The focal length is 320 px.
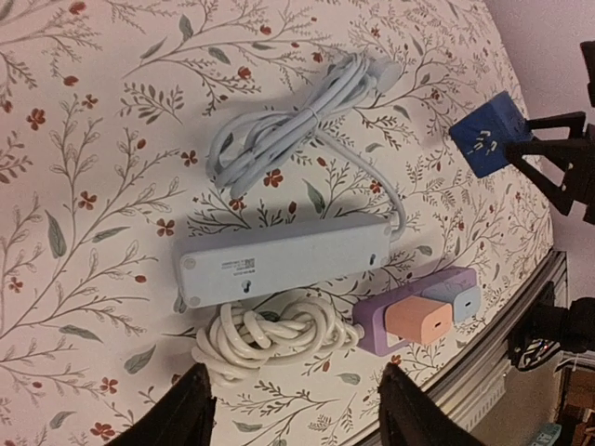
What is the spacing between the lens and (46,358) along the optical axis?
172 millimetres

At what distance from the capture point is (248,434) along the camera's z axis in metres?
0.235

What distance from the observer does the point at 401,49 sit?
1.074 ft

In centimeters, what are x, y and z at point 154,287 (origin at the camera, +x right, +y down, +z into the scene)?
(-10.2, 5.0, 21.3)

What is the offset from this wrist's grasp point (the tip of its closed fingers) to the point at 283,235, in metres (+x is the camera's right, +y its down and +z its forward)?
(-0.008, -0.041, 0.130)

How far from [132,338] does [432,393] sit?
13.91 inches

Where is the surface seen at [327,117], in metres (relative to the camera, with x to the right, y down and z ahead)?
(0.030, -0.092, 0.279)

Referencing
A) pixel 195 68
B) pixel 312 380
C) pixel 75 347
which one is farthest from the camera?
pixel 312 380

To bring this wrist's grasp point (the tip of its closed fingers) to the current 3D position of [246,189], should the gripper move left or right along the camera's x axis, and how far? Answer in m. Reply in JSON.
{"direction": "left", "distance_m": 0.035}

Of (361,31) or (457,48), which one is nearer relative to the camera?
(361,31)

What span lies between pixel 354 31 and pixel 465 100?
19.0cm

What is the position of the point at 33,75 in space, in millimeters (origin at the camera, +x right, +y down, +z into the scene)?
(-205, -112, 173)

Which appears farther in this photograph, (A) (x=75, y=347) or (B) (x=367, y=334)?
(B) (x=367, y=334)

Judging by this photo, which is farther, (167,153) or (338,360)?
(338,360)

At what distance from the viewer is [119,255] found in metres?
0.203

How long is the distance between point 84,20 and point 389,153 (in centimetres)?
31.2

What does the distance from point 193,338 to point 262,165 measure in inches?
5.51

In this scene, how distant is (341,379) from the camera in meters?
0.275

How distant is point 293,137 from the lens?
0.226 meters

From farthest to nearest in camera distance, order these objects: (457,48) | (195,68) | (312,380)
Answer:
(457,48), (312,380), (195,68)

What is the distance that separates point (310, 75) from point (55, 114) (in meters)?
0.222

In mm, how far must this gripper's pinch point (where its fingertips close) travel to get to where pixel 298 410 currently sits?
204

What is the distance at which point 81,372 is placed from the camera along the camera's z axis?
0.183m

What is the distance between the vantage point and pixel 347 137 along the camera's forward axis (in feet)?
0.941

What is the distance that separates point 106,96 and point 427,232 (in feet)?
1.090

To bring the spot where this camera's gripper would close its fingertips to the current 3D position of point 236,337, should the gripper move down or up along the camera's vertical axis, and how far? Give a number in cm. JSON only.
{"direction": "down", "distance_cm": 2.4}

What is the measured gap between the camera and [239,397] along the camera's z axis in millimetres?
234
